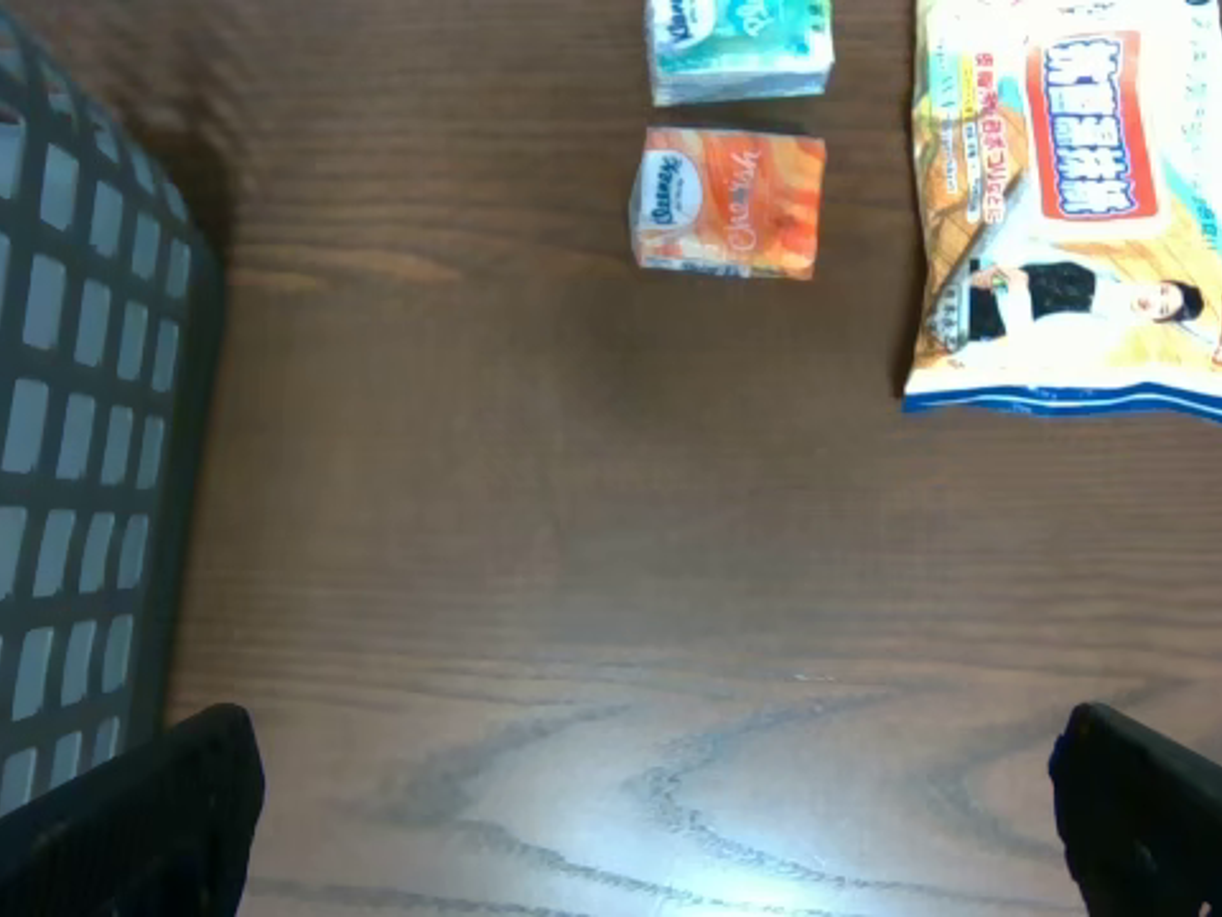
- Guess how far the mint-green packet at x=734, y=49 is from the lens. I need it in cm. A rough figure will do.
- 33 cm
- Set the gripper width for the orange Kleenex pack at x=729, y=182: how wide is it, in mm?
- 74 mm
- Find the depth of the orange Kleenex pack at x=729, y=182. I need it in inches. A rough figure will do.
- 13 in
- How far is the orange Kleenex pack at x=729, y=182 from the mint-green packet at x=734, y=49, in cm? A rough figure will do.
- 6 cm
